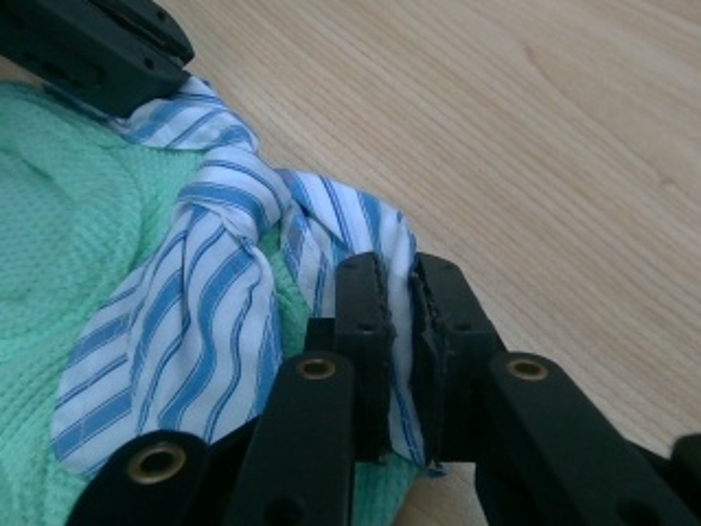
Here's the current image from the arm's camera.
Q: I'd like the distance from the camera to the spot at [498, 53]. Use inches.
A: 5.8 in
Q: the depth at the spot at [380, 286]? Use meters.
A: 0.086 m
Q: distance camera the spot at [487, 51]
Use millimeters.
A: 148 mm
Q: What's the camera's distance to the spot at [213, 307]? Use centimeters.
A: 9.1 cm
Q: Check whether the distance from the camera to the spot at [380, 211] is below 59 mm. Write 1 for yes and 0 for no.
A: 0
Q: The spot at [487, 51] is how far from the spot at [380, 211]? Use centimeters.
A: 8.6 cm
